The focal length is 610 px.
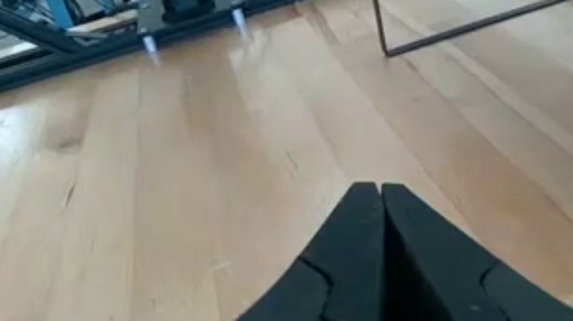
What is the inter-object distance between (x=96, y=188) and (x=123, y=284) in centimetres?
12.3

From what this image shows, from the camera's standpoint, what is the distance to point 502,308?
63 mm

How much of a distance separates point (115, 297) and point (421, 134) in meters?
0.219

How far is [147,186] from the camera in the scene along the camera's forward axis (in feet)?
1.484

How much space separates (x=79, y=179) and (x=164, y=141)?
2.78 inches

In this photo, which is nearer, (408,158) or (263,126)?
(408,158)

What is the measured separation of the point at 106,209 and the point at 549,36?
0.375 metres

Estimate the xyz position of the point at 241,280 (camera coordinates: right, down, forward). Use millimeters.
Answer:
(-24, 65, 343)

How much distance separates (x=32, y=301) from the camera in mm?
377

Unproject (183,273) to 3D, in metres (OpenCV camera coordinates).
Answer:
(-0.058, 0.064, 0.360)

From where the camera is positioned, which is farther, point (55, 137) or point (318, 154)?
point (55, 137)

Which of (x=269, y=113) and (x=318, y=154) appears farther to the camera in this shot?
(x=269, y=113)

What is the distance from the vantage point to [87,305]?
360mm

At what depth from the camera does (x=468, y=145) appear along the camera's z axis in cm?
39.0

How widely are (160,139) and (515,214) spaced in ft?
0.976

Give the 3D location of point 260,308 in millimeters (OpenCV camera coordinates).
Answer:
(-3, 15, 66)

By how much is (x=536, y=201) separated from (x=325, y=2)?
1.416 feet

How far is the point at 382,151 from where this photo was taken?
1.350ft

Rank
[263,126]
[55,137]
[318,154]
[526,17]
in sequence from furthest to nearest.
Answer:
[55,137], [526,17], [263,126], [318,154]

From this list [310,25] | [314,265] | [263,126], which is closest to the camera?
[314,265]

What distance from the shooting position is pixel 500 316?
62 millimetres

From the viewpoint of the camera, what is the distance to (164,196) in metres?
0.436

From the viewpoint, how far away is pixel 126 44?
0.719 meters
